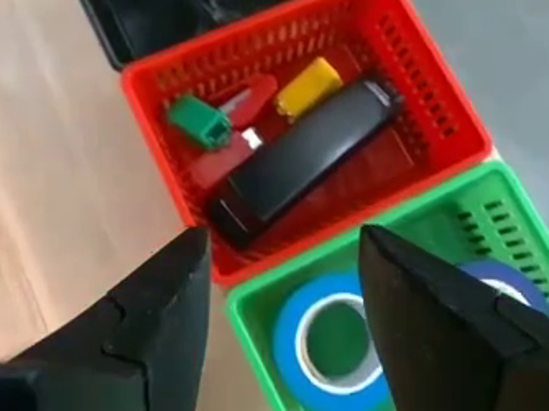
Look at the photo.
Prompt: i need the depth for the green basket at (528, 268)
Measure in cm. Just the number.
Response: 26.5

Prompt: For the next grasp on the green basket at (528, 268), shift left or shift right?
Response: right

